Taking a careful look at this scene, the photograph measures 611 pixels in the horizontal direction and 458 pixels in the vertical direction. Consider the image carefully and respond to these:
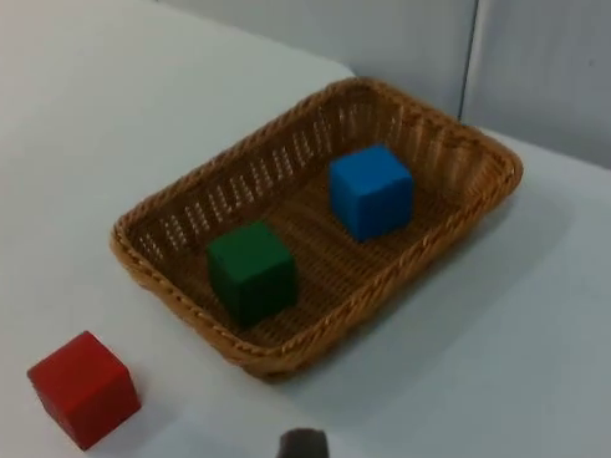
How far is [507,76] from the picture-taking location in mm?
725

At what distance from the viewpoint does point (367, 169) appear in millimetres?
607

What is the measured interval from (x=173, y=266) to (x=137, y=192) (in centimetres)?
12.1

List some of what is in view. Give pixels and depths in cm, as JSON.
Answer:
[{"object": "basket", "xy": [471, 213], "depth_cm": 56.5}, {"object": "red cube", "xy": [83, 388], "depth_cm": 48.5}]

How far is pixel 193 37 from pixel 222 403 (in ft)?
1.61

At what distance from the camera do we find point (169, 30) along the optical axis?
89.1 centimetres

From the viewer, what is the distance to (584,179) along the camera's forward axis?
2.242 ft

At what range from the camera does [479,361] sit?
0.55 metres

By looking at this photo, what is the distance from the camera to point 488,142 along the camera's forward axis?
621mm

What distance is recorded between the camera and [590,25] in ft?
2.14

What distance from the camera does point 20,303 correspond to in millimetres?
604

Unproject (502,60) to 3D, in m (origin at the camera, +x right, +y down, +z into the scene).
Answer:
(0.180, -0.154, 0.717)

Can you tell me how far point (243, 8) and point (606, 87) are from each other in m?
0.39

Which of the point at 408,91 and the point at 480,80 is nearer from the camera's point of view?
the point at 480,80

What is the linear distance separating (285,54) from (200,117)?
0.14 meters

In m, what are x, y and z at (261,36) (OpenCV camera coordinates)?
(-0.049, -0.215, 0.869)

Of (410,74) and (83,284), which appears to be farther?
(410,74)

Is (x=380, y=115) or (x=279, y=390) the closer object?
(x=279, y=390)
